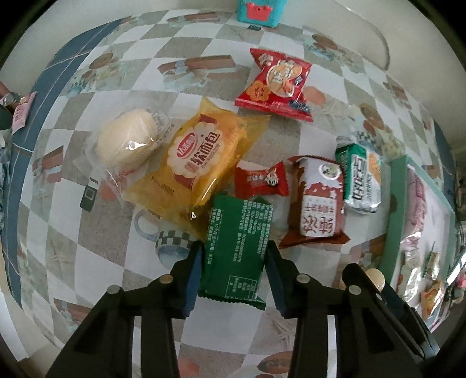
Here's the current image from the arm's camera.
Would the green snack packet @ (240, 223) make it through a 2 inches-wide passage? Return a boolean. true
